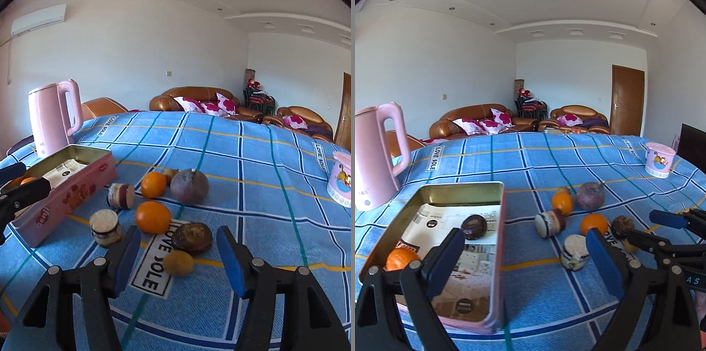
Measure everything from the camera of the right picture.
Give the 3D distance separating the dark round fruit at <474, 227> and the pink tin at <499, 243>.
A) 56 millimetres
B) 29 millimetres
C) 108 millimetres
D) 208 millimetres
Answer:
A
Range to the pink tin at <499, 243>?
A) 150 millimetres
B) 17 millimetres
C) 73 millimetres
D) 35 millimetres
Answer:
A
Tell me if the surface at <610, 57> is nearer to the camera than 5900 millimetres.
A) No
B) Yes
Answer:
B
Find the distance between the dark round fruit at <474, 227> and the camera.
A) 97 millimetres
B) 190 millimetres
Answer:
B
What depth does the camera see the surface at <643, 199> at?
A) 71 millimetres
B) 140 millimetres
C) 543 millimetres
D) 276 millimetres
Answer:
D
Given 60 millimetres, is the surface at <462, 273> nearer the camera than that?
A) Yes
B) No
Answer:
B
